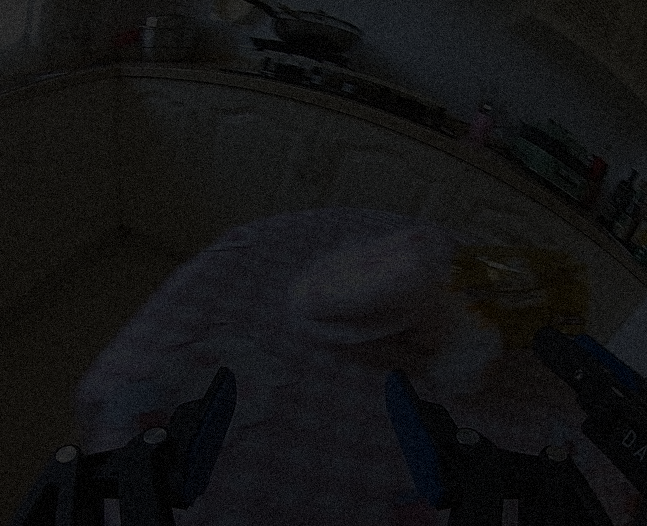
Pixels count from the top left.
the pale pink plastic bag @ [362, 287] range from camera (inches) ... 8.0
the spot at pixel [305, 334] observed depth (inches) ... 8.9
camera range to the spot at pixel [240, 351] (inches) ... 7.7
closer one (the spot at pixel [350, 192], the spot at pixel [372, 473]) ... spot at pixel [372, 473]
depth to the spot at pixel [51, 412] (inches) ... 23.8
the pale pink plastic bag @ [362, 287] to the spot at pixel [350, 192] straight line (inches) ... 28.8
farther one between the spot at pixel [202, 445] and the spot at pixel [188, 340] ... spot at pixel [188, 340]
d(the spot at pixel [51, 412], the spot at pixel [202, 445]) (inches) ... 39.4
